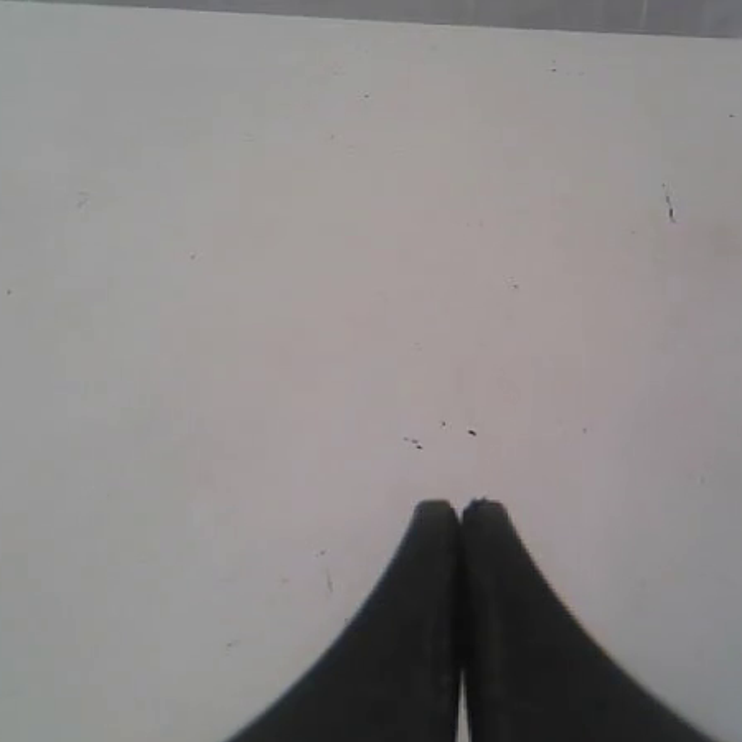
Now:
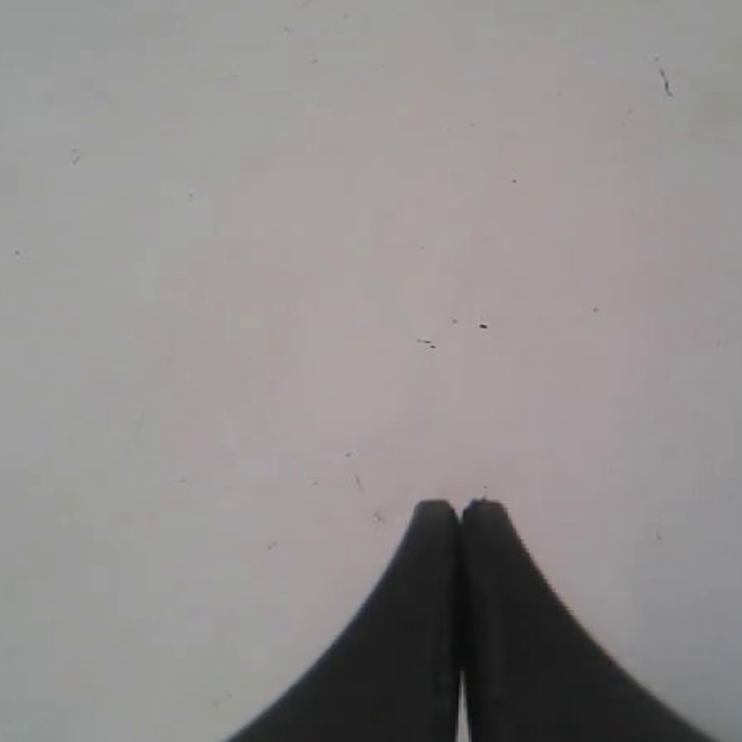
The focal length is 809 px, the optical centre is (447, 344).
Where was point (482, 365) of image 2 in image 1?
[466, 473]
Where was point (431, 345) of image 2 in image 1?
[417, 445]
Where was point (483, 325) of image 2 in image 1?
[472, 431]
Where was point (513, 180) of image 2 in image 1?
[515, 285]
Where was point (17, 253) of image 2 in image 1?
[9, 290]
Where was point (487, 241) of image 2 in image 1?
[483, 344]
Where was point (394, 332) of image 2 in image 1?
[382, 426]
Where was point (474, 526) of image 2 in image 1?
on the gripper
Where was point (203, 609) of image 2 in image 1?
[152, 703]
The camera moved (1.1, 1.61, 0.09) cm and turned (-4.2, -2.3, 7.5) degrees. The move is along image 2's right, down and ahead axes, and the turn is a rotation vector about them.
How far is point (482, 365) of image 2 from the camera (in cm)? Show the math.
Same point in image 1: (466, 473)
Lens distortion: small
Without the rotation = (466, 473) rotated by (4.2, 2.3, -7.5) degrees = (511, 407)
Disparity in y = 407 − 365 = 42 px
Pixels from centre = 407 − 344 = 63 px
Depth = (focal length × move down − pixels from centre × move ahead) / disparity = (809 × 1.61 − 63 × 0.09) / 42 = (1302.49 − 5.67) / 42 = 1296.82 / 42 = 30.9 cm
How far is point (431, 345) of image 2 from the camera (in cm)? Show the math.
Same point in image 1: (417, 445)
Lens distortion: small
Without the rotation = (417, 445) rotated by (4.2, 2.3, -7.5) degrees = (459, 386)
Disparity in y = 386 − 345 = 41 px
Pixels from centre = 386 − 344 = 42 px
Depth = (focal length × move down − pixels from centre × move ahead) / disparity = (809 × 1.61 − 42 × 0.09) / 41 = (1302.49 − 3.78) / 41 = 1298.71 / 41 = 31.7 cm
